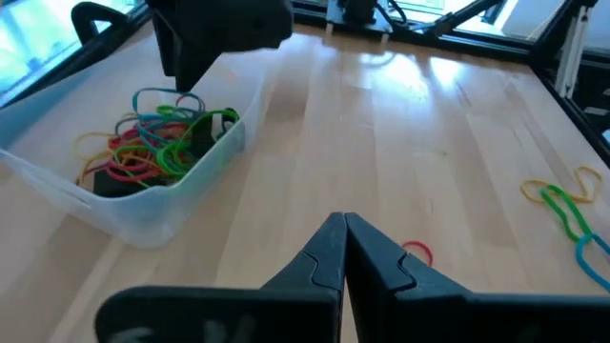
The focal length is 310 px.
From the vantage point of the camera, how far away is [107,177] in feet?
0.834

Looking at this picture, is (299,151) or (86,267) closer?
(86,267)

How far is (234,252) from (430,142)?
0.921ft

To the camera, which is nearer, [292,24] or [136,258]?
[292,24]

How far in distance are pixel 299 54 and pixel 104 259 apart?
400mm

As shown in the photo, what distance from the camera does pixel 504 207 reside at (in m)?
0.339

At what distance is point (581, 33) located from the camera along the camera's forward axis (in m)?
0.516

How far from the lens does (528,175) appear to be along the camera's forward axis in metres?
0.381

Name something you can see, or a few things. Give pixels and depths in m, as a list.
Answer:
- small black block (113, 186): 0.251 m
- bin (143, 214): 0.222 m

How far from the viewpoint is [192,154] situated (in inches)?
11.78

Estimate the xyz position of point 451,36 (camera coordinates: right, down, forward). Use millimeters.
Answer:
(280, -270, 596)

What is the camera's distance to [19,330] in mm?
205

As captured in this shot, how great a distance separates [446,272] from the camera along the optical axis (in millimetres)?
276

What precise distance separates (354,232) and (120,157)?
256 mm

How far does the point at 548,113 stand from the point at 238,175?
1.621 feet

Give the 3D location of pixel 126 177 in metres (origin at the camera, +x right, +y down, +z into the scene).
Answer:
(-0.147, 0.002, 0.249)

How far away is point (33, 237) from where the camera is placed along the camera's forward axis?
0.810ft
